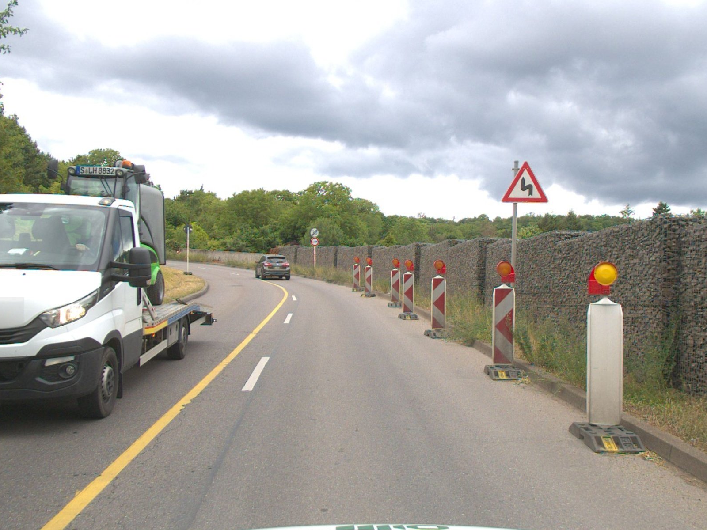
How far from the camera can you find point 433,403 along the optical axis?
7.88m

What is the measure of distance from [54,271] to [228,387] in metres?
2.53

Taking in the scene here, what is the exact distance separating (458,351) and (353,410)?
5.40 meters

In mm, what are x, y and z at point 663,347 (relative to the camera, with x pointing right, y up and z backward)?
(3571, -911, -8213)

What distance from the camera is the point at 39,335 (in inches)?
264

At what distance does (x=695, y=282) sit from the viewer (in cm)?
793

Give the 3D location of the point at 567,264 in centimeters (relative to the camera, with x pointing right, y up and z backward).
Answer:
(352, 1, -1174)

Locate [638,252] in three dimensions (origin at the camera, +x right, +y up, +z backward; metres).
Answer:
(3.63, 0.15, -9.09)

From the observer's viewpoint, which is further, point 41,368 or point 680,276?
point 680,276

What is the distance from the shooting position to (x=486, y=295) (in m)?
18.1

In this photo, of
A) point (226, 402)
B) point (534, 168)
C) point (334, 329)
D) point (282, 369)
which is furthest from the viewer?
point (334, 329)

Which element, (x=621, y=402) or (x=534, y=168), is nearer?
(x=621, y=402)

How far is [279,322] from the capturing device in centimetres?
1763

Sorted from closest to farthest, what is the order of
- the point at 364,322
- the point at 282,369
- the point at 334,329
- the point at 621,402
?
the point at 621,402 < the point at 282,369 < the point at 334,329 < the point at 364,322

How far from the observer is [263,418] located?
708 cm

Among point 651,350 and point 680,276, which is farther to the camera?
point 680,276

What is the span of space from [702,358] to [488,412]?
8.08ft

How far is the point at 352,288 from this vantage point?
118ft

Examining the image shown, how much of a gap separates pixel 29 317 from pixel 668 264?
22.7 ft

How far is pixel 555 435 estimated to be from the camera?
664cm

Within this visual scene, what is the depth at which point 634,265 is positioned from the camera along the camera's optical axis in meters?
9.19

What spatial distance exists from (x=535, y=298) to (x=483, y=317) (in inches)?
72.8

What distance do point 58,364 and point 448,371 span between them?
18.1 feet
